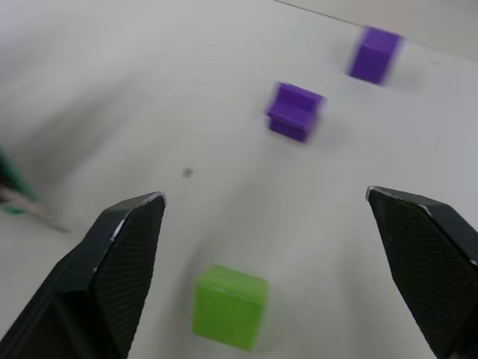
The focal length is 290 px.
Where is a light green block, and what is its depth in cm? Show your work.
Position in the image: (229, 305)
Endpoints: (195, 296), (262, 316)
Apparent size = sqrt((262 - 195)^2 + (316 - 296)^2) = 70 px
Actual size: about 2.9 cm
Depth = focal length * actual size / apparent size = 290 * 2.9 / 70 = 12.0 cm
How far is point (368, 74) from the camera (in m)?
0.232
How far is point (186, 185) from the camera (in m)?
0.180
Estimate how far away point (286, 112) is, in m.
0.192
